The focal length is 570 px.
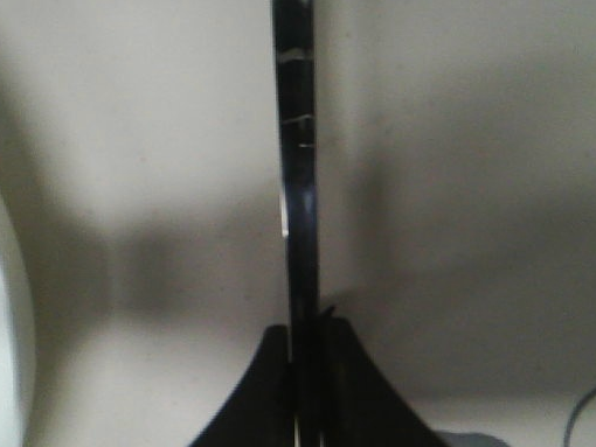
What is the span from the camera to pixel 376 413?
0.264 feet

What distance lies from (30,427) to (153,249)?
0.055 metres

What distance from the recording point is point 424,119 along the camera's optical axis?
0.366ft

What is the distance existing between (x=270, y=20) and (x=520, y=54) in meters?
0.047

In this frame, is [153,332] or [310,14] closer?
[310,14]

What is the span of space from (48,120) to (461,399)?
104 mm

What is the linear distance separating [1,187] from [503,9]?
105 millimetres

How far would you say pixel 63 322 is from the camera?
0.128 m

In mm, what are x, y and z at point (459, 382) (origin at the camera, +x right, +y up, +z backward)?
(35, -34, -126)

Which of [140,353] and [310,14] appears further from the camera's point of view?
[140,353]

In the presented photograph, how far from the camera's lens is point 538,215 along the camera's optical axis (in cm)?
11.5

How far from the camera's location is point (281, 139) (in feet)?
0.361

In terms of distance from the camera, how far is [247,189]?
0.385 feet

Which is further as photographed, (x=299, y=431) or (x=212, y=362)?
(x=212, y=362)

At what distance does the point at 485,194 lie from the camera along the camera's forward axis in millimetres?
115

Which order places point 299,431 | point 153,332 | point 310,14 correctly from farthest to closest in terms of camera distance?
1. point 153,332
2. point 310,14
3. point 299,431

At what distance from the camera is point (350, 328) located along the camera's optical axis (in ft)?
0.362

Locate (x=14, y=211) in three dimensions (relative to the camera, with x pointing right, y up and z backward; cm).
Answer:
(-6.0, 0.2, -12.2)

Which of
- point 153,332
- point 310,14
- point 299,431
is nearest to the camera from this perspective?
point 299,431

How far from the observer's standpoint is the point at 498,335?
0.401 ft

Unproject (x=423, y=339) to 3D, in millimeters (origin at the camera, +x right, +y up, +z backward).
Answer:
(27, -25, -124)

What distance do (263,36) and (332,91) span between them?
0.055 ft

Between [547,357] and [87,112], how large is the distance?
0.351ft
